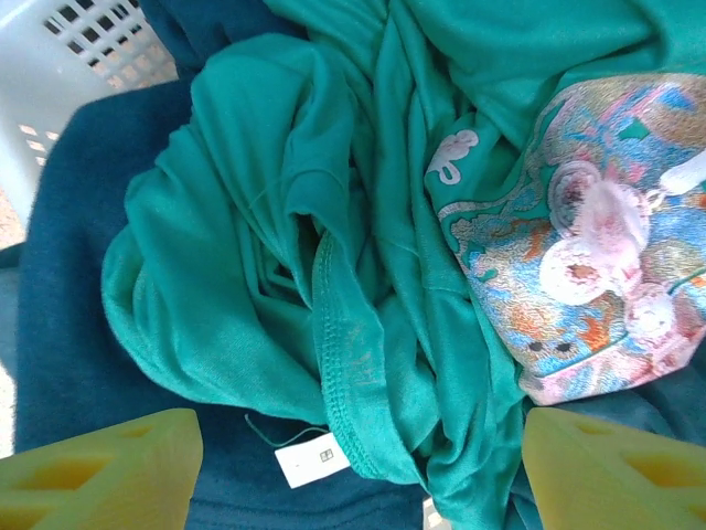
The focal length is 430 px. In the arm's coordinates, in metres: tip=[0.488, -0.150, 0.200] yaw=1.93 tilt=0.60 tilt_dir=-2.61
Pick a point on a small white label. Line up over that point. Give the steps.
Small white label: at (314, 457)
Going straight down, the gripper lands at: (377, 396)
Error right in the image ≈ -0.023 m
Error up in the image ≈ -0.024 m
Image right, in the arm's axes = (cos(yaw), sin(yaw)) = (cos(1.93), sin(1.93)) = (-0.352, 0.936)
Image up, in the arm's axes = (-sin(yaw), cos(yaw)) = (-0.936, -0.352)
Move = error right · image right + error up · image up = -0.023 · (-0.352, 0.936) + (-0.024) · (-0.936, -0.352) = (0.031, -0.013) m
New position = tip + move = (0.488, -0.150) + (0.031, -0.013) = (0.519, -0.163) m
Length of the move = √(0.031² + (-0.013)²) = 0.034 m
Lined up before the move (within 0.02 m)? 0.034 ≥ 0.02, so no
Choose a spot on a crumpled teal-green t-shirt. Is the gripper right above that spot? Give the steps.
Crumpled teal-green t-shirt: at (277, 244)
Going straight down, the gripper lands at: (377, 396)
Error right in the image ≈ -0.028 m
Error up in the image ≈ 0.047 m
Image right, in the arm's axes = (cos(yaw), sin(yaw)) = (cos(1.93), sin(1.93)) = (-0.352, 0.936)
Image up, in the arm's axes = (-sin(yaw), cos(yaw)) = (-0.936, -0.352)
Move = error right · image right + error up · image up = -0.028 · (-0.352, 0.936) + 0.047 · (-0.936, -0.352) = (-0.034, -0.043) m
New position = tip + move = (0.488, -0.150) + (-0.034, -0.043) = (0.454, -0.193) m
Length of the move = √((-0.034)² + (-0.043)²) = 0.055 m
Lined up (within 0.02 m)? 0.055 ≥ 0.02, so no
